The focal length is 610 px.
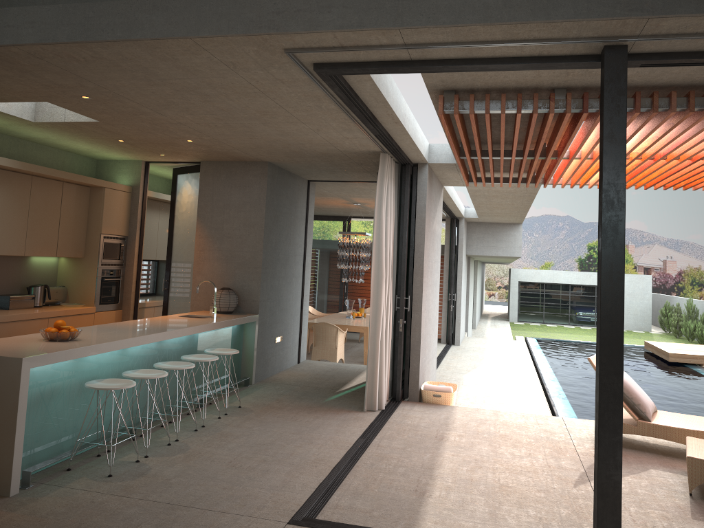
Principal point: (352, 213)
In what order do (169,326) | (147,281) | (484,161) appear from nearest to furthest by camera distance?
(169,326) → (484,161) → (147,281)

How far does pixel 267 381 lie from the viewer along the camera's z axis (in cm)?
818

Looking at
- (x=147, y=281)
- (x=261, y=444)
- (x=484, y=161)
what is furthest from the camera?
(x=147, y=281)

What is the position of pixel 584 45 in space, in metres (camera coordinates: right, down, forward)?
(1.33, -0.96, 3.48)

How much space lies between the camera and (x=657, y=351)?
1518cm

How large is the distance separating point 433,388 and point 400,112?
12.1ft

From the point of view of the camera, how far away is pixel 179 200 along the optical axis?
904 cm

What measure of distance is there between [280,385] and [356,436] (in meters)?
2.40

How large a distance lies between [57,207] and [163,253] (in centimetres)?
258

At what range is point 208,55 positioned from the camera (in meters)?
3.98

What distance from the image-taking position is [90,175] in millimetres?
8719

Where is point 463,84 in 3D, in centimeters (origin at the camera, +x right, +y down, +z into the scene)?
(80, -92, 433)

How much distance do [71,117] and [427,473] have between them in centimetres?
487

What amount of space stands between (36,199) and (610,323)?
649 centimetres

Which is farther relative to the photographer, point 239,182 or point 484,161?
point 239,182

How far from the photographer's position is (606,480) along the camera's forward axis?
10.7 ft

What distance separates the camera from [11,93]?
5.22 m

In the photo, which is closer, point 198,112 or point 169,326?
point 198,112

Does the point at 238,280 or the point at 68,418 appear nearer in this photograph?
the point at 68,418

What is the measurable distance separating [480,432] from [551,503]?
6.05 ft

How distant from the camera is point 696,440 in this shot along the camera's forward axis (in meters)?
5.24

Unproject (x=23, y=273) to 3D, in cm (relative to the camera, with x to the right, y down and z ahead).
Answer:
(-408, 76, 754)

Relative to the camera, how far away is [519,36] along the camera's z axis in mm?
3392
